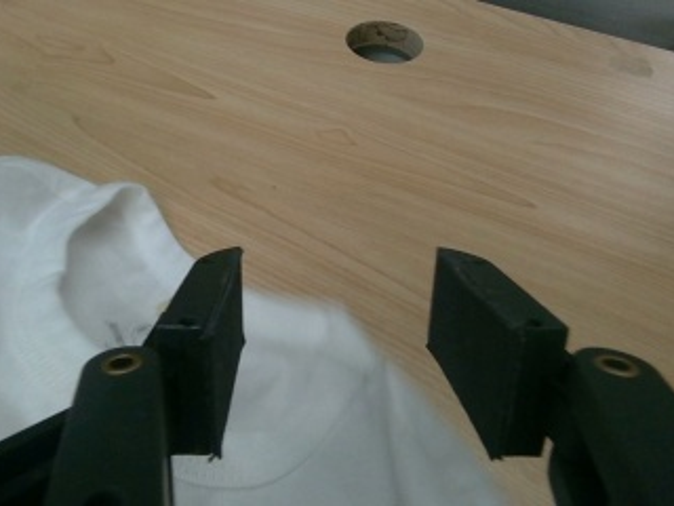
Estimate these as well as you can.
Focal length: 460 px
**Point (432, 435) — depth in centimetres? No need to be exact.**
about 16 cm

**How far does point (199, 60) sit from point (188, 266) in centimetres? No need to be exact.**
about 15 cm

**Using depth, how far is point (649, 32) from point (53, 140) in centimetres? No need to be exact.**
about 177 cm

**Judging from the image, how far is point (321, 395) from point (432, 435) in centimetres? No need to be exact.**
about 4 cm

